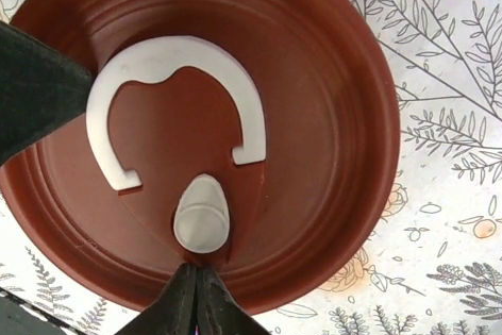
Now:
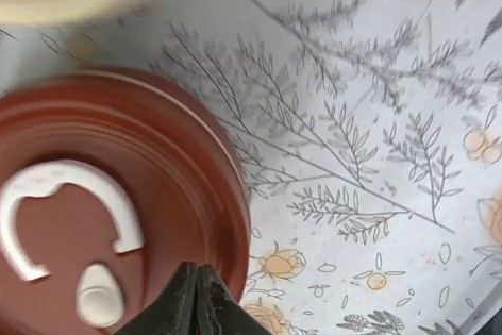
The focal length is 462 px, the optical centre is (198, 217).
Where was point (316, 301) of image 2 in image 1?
[409, 246]
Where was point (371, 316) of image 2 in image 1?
[469, 268]
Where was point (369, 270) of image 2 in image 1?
[479, 215]
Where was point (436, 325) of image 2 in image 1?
out of view
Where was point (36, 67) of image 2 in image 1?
out of view
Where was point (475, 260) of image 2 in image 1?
out of view
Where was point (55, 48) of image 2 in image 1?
out of view
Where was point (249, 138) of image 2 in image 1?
hidden
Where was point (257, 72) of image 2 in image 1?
out of view
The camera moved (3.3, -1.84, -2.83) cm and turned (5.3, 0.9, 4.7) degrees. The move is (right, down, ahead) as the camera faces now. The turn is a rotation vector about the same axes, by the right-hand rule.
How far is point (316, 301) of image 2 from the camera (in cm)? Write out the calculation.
In image 1: (409, 246)
Lens distortion: small
Without the rotation = (409, 246) rotated by (-5.3, -0.9, -4.7) degrees = (405, 272)
Parallax in x = 405 - 316 = 89 px
Pixels from centre = 405 - 198 = 207 px
Depth = (focal length × move right - pixels from centre × move ahead) / parallax = (462 × 3.3 - 207 × (-2.83)) / 89 = (1524.6 - (-585.81)) / 89 = 2110.41 / 89 = 23.7 cm
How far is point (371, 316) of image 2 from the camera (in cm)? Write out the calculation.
In image 1: (469, 268)
Lens distortion: small
Without the rotation = (469, 268) rotated by (-5.3, -0.9, -4.7) degrees = (468, 289)
Parallax in x = 468 - 371 = 97 px
Pixels from centre = 468 - 198 = 270 px
Depth = (focal length × move right - pixels from centre × move ahead) / parallax = (462 × 3.3 - 270 × (-2.83)) / 97 = (1524.6 - (-764.1)) / 97 = 2288.7 / 97 = 23.6 cm
